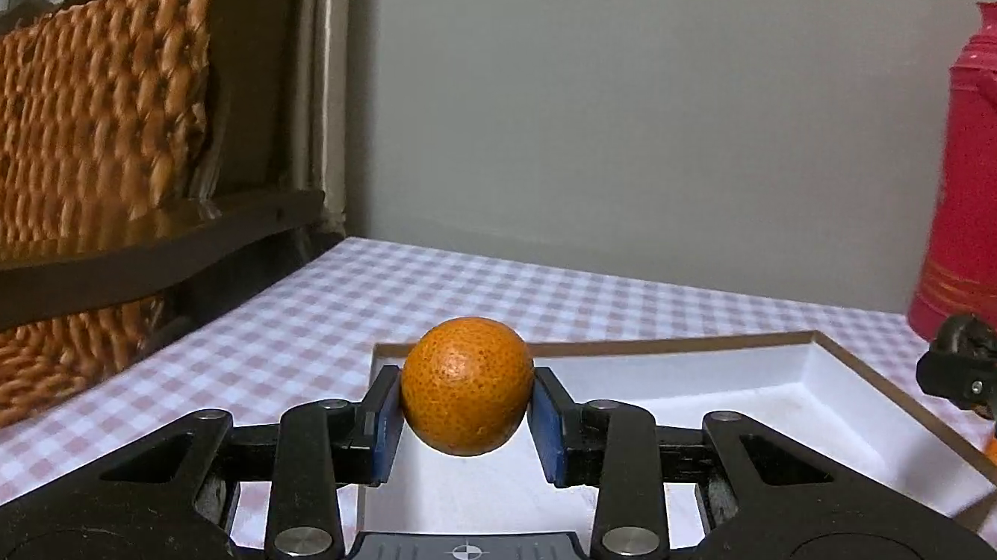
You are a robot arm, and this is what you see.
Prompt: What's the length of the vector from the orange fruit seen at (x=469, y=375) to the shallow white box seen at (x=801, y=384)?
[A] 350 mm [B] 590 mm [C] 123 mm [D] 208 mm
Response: [A]

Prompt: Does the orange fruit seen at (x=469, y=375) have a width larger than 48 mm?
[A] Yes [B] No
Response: [B]

